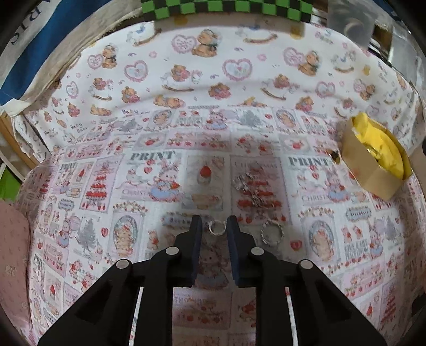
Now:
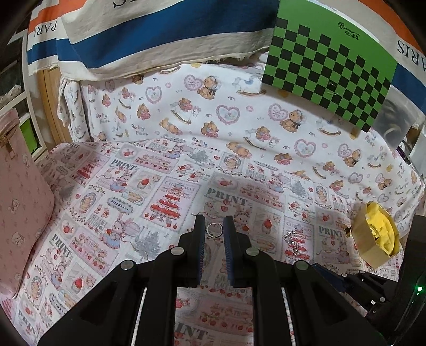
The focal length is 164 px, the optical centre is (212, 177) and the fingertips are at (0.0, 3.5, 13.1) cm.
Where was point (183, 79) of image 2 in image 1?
[87, 62]
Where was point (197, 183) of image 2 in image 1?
[121, 153]
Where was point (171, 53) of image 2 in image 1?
[68, 47]
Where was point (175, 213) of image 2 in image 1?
[103, 193]
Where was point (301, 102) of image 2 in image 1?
[205, 20]
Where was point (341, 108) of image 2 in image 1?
[256, 3]
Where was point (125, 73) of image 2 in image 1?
[44, 85]
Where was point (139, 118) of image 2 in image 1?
[73, 117]
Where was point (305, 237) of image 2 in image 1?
[268, 176]
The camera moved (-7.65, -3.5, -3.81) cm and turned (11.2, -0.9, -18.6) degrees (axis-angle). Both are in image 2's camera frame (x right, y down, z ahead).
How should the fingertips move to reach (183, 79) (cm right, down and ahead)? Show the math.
In image 1: (87, 62)
Lens distortion: too large to triangulate
Estimated depth ≈ 21.1 cm
Right of the camera ≈ -4.2 cm
Down from the camera ≈ -14.8 cm
From the fingertips = (right, down, depth) - fingertips = (-4.2, -14.8, 21.1) - (0.0, 3.5, 13.1) = (-4.2, -18.3, 8.0) cm
Is that point where the fingertips would close? no
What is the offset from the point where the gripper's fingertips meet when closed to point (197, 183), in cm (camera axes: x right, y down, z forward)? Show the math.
In image 1: (121, 153)
Lens distortion: too large to triangulate
Estimated depth ≈ 22.1 cm
Right of the camera = (x - centre x) × depth / focal length = (197 - 212) × 22.1 / 164 = -2.0 cm
Down from the camera = (y - centre y) × depth / focal length = (183 - 177) × 22.1 / 164 = 0.8 cm
From the fingertips = (right, down, depth) - fingertips = (-2.0, 0.8, 22.1) - (0.0, 3.5, 13.1) = (-2.0, -2.7, 9.0) cm
Is that point where the fingertips would close? no
